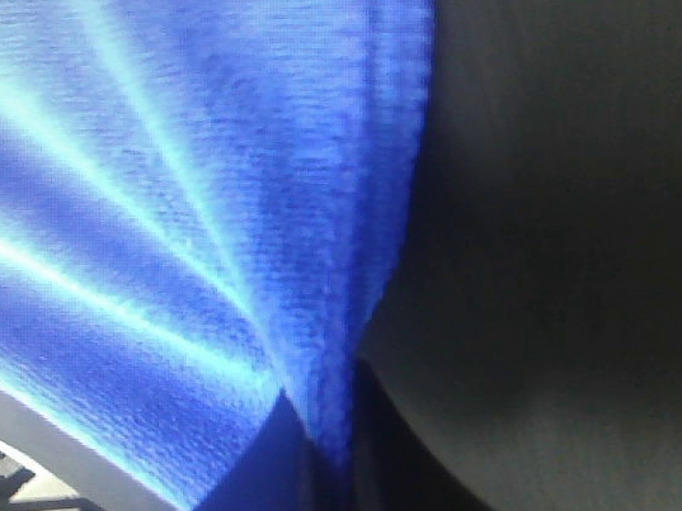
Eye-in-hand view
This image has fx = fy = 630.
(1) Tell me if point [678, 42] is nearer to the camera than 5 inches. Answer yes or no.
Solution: yes
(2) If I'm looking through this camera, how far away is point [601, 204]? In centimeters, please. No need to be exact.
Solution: 9 centimeters
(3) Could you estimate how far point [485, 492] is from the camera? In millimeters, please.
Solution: 142 millimeters
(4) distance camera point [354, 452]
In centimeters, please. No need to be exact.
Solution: 9 centimeters
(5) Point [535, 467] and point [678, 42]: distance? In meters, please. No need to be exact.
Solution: 0.09 meters
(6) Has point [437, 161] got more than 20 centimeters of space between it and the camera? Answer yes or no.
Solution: no
